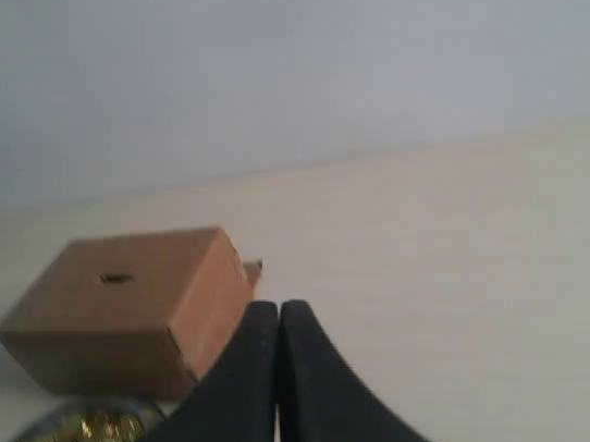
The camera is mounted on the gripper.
Along the camera's viewing axis, the surface at (x=162, y=324) is 0.438 metres out.
Given the surface at (x=94, y=108) and the surface at (x=563, y=10), the farther one from the lens is the surface at (x=94, y=108).
Between the surface at (x=381, y=343) and the surface at (x=233, y=71), the one lying at greater depth is the surface at (x=233, y=71).
Going straight from the surface at (x=262, y=261) to the surface at (x=233, y=71) covers 0.262 metres.
The distance from the camera to the surface at (x=540, y=240) is 0.536 metres.
The surface at (x=262, y=261) has a depth from the camera of 0.638 metres.
Measured point to point, the surface at (x=381, y=343) and the surface at (x=94, y=108) are 0.552 metres apart.
